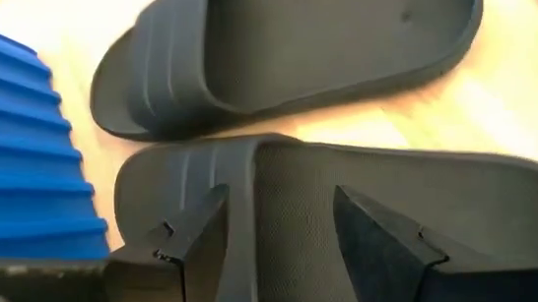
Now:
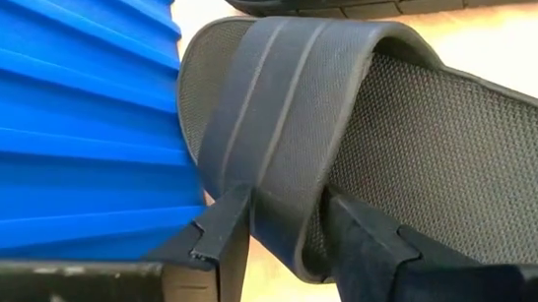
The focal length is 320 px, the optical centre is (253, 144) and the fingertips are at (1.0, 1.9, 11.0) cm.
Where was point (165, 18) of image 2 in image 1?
[64, 148]
